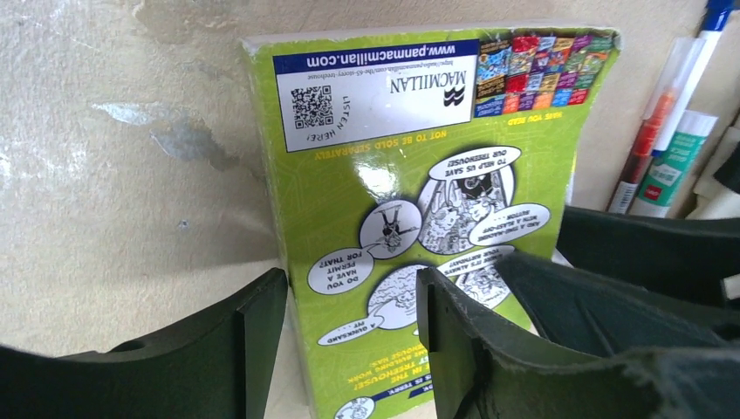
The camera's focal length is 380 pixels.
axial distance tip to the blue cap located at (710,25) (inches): 5.0
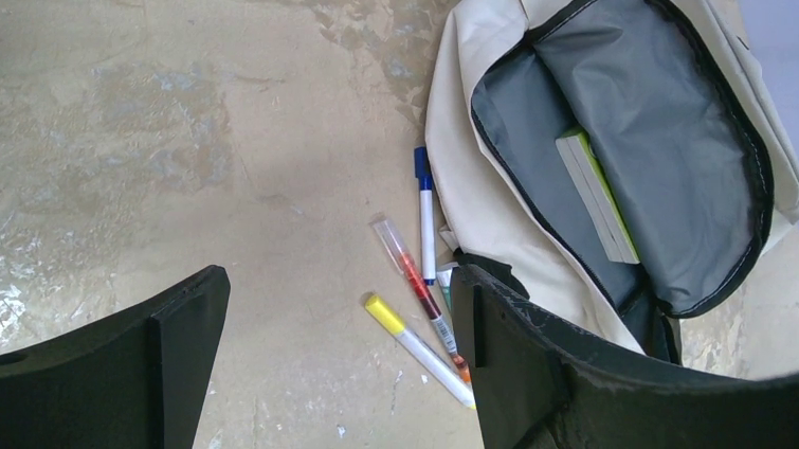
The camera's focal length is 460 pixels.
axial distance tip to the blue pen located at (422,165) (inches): 6.7
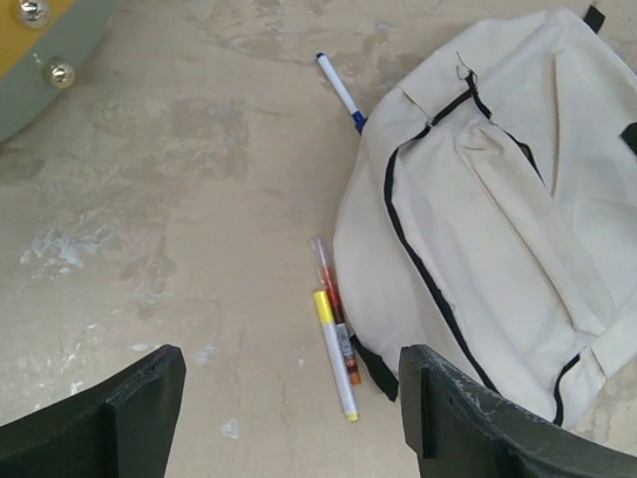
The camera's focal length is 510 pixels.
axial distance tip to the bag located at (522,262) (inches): 9.8
